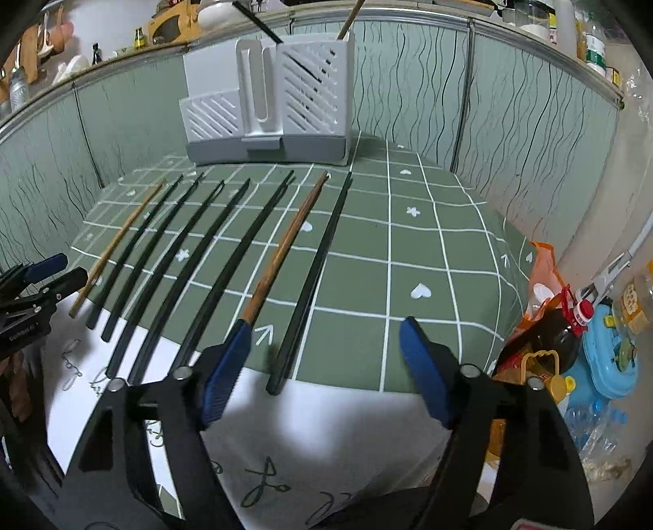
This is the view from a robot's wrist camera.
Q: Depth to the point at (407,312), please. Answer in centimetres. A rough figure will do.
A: 15
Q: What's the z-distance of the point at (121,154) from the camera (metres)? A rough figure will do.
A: 0.55
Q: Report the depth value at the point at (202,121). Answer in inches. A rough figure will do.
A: 11
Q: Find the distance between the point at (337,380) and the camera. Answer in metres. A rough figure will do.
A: 0.12
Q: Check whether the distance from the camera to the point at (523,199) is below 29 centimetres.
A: No.
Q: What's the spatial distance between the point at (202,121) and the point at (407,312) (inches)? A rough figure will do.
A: 14
